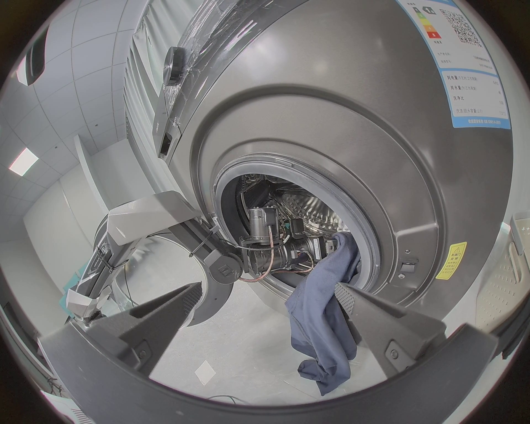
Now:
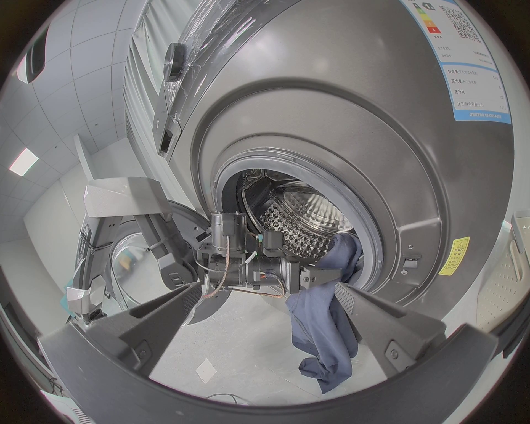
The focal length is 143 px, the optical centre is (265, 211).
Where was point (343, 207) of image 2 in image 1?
[340, 212]
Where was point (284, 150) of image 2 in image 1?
[282, 156]
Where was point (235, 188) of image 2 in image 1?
[234, 191]
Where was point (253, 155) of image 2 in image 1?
[252, 160]
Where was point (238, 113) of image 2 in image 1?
[238, 118]
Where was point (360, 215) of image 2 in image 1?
[357, 220]
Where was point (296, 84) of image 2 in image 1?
[294, 90]
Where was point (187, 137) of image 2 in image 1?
[187, 140]
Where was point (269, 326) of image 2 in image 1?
[268, 328]
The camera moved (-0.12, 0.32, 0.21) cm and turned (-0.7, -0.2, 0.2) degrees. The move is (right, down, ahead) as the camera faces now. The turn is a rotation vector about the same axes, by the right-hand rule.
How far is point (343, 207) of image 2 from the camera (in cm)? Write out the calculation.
Same point in image 1: (340, 212)
Lens distortion: too large to triangulate
Estimated depth: about 13.0 cm
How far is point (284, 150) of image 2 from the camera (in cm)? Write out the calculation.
Same point in image 1: (282, 156)
Lens distortion: small
With the camera's turn undone = (282, 156) rotated by (0.7, 0.2, -0.2) degrees = (282, 154)
Shift in y = 154 - 150 = 4 px, too small to triangulate
Estimated depth: about 14.0 cm
